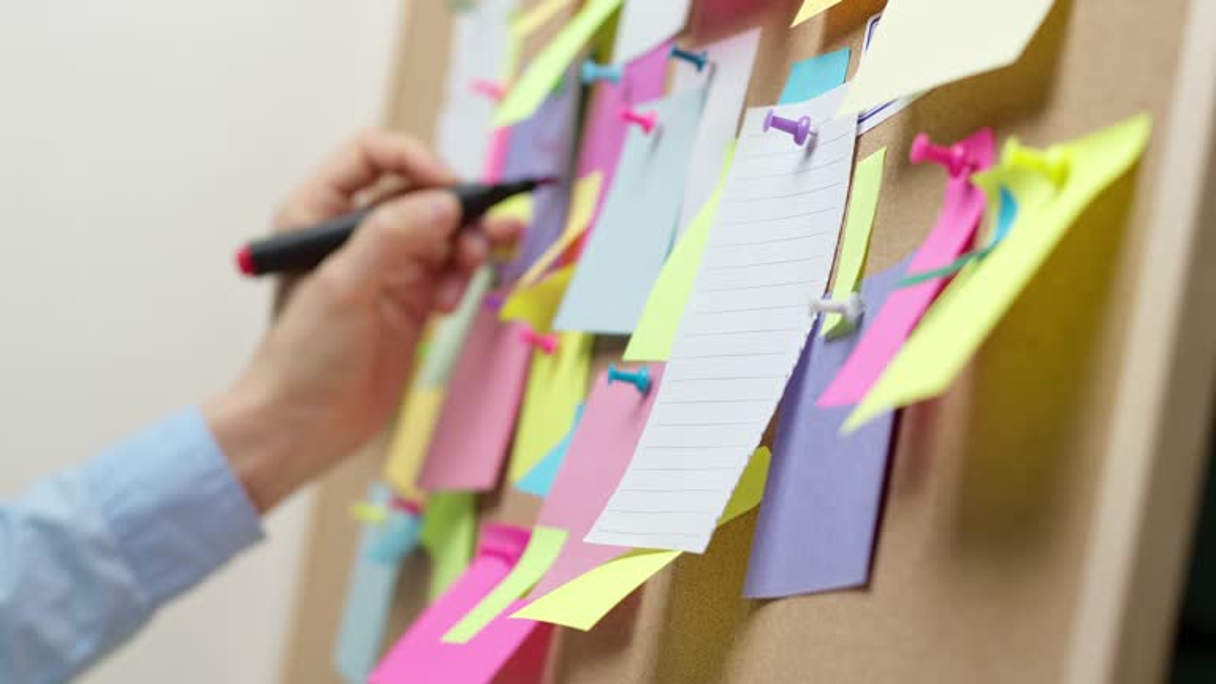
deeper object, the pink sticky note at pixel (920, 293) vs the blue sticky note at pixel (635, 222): The blue sticky note.
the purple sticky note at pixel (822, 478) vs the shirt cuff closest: The purple sticky note.
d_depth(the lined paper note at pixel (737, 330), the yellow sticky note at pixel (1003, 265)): 10.4 cm.
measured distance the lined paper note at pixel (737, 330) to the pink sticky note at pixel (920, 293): 8.1 cm.
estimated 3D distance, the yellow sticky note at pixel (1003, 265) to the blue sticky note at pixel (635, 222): 24.9 cm.
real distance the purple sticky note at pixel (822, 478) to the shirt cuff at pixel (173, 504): 42.6 cm.
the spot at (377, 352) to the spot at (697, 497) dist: 42.1 cm.
